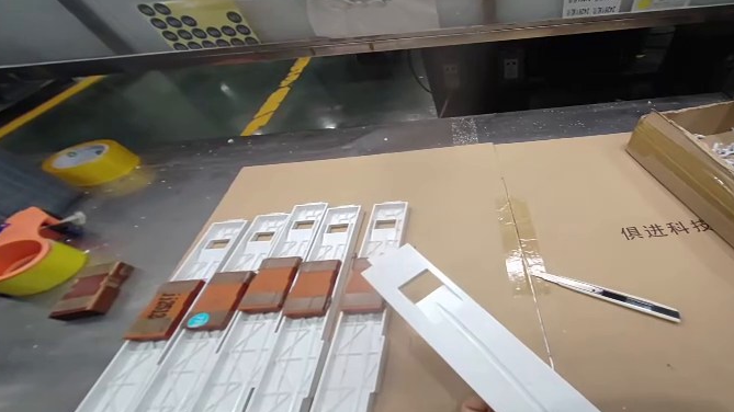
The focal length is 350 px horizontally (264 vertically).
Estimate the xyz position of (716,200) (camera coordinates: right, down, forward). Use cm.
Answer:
(41.0, -0.6, 30.9)

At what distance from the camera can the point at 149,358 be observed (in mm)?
477

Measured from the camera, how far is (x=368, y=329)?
0.395m

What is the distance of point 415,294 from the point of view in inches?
11.36

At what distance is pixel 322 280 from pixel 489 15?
56.0 centimetres

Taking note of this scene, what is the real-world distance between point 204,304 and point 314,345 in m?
0.147

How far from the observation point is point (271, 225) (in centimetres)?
57.5

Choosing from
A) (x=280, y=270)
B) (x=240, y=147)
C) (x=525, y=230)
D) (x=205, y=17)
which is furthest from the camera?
(x=240, y=147)

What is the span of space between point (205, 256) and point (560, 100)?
155.6cm

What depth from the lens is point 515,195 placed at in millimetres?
467

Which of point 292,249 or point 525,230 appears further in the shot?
point 292,249

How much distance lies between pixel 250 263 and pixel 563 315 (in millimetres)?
399

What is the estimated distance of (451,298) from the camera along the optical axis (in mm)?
262

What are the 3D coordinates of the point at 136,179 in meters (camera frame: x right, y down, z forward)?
(-0.388, -0.066, 0.810)

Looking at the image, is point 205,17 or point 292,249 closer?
point 292,249

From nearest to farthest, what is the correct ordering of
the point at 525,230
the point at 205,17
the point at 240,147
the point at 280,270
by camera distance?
1. the point at 525,230
2. the point at 280,270
3. the point at 205,17
4. the point at 240,147

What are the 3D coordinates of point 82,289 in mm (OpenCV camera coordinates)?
(-329, 135, 586)

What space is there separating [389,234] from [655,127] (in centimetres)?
42.5

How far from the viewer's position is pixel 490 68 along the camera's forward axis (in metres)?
0.822

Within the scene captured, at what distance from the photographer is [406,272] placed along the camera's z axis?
28.6cm

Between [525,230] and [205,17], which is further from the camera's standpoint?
[205,17]

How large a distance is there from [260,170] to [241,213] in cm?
14.2

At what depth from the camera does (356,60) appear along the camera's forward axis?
7.860ft
